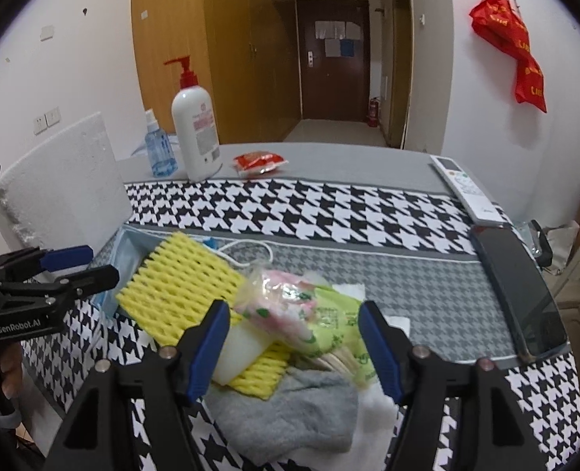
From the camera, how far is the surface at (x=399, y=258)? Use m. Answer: I'd say 0.206 m.
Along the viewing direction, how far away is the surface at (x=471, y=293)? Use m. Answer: 0.165 m.
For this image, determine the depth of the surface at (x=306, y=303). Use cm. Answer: I'd estimate 11.5 cm.
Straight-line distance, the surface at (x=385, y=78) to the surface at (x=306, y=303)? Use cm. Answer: 328.1 cm or so.
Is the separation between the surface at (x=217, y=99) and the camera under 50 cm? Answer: no
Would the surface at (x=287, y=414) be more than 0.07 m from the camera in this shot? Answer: yes
